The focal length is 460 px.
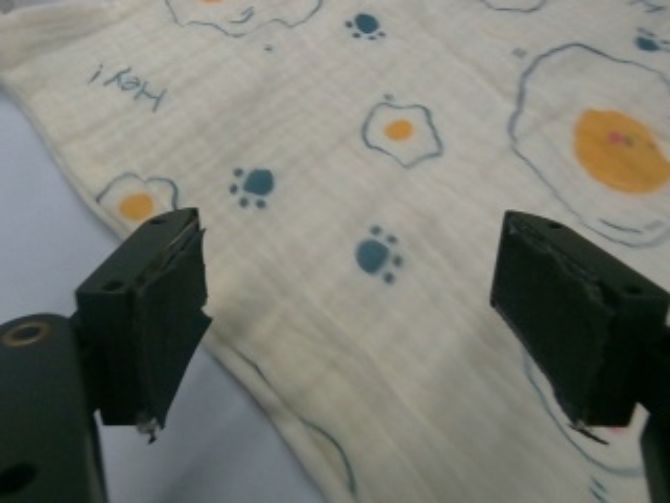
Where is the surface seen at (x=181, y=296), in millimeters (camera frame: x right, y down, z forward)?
(-30, 9, 88)

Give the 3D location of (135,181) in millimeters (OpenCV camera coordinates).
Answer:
(-65, -23, 146)

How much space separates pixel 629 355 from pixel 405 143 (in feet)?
0.345

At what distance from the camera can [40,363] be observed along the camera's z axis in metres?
0.062

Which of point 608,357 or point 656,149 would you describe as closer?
point 608,357

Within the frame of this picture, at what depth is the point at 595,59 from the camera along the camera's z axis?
7.31 inches

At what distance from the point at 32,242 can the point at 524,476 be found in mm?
154

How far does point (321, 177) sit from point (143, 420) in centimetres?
9.8

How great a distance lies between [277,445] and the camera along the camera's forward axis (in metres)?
0.116

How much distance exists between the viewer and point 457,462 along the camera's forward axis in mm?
118

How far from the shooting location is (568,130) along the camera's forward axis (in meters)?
0.169

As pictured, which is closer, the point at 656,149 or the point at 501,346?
the point at 501,346

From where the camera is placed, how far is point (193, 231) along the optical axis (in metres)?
0.096

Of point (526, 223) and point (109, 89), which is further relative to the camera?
point (109, 89)

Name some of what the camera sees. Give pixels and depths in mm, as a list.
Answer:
- cloth (380, 158): 157 mm

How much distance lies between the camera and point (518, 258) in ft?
0.324

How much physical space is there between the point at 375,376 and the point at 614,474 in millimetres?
66

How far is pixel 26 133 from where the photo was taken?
0.151 m
